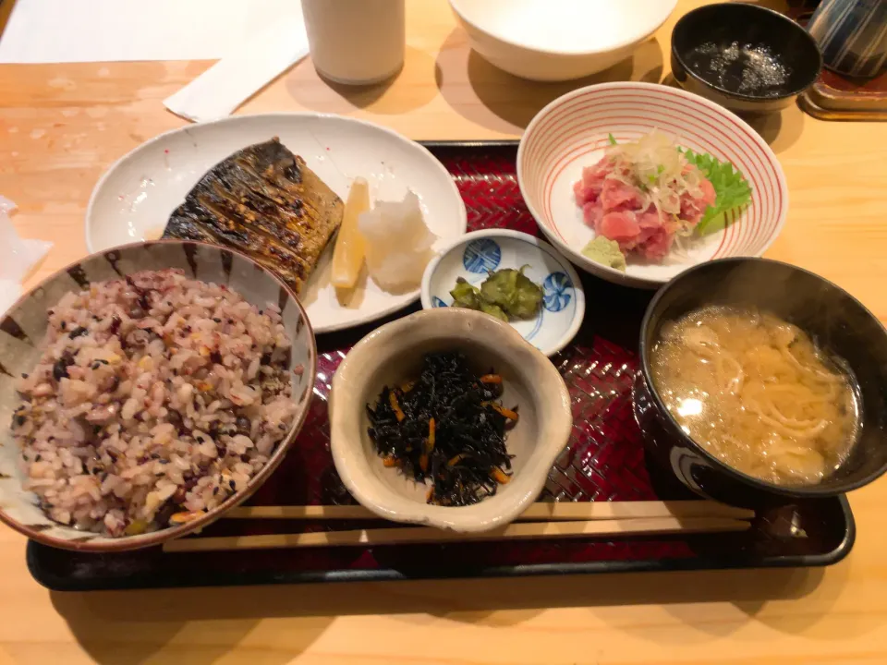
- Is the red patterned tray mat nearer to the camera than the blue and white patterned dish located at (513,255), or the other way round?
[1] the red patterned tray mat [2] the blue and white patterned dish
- 1
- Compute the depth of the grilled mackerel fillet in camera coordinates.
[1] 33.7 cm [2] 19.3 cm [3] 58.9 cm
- 1
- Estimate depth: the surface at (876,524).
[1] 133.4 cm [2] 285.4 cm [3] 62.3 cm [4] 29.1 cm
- 4
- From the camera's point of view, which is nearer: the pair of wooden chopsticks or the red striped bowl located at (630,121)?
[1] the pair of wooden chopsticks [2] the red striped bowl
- 1
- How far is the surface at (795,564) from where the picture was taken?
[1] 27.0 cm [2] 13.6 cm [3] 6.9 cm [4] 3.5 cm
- 1
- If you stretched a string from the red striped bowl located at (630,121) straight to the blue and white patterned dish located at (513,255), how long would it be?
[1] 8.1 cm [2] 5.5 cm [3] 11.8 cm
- 3
